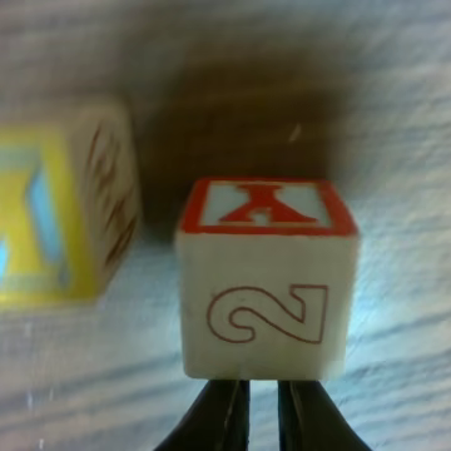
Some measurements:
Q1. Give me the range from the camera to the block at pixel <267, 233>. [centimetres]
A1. The block at pixel <267, 233> lies at roughly 6.6 cm from the camera.

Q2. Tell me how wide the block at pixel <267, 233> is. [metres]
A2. The span of the block at pixel <267, 233> from edge to edge is 0.029 m.

